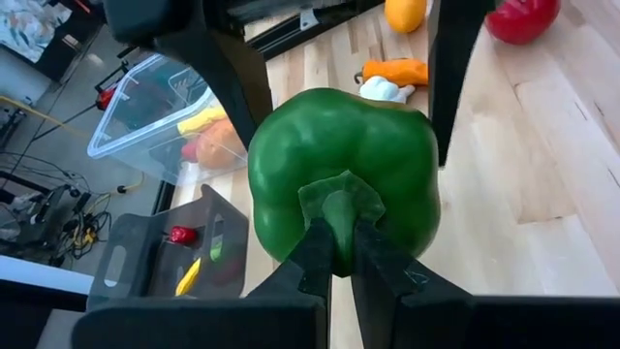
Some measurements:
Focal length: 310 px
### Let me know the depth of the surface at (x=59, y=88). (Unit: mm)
Depth: 4379 millimeters.

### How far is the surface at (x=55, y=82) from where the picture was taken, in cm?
Estimated at 454.9 centimeters.

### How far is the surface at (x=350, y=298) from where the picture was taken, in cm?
It's roughly 31.9 centimeters from the lens.

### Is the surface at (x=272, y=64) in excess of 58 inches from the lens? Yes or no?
no

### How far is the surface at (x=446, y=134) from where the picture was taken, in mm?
About 127 millimeters from the camera.

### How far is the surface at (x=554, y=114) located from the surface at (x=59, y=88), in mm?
Around 5705 millimeters, point to point.

